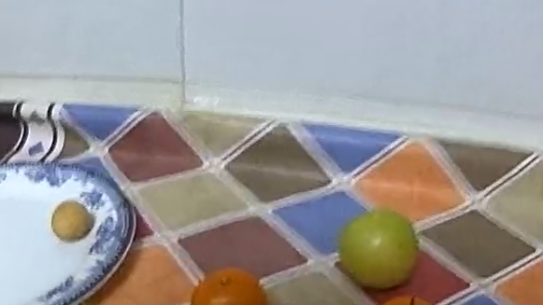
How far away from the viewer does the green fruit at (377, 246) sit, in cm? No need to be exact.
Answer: approximately 34cm
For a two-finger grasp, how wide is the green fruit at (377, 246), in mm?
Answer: approximately 49mm
